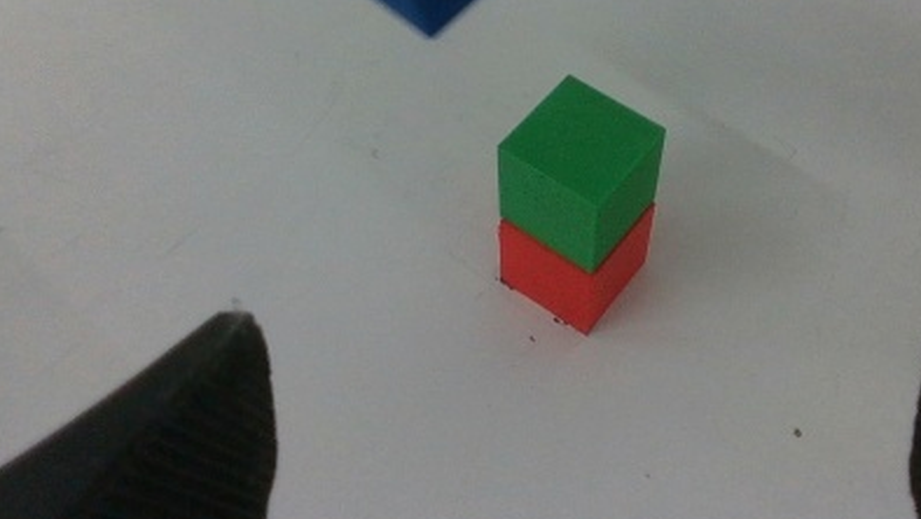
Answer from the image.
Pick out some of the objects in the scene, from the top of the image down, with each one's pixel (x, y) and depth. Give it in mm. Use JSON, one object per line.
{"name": "green cube", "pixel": [583, 167], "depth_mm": 410}
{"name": "red cube", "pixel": [578, 298], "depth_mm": 459}

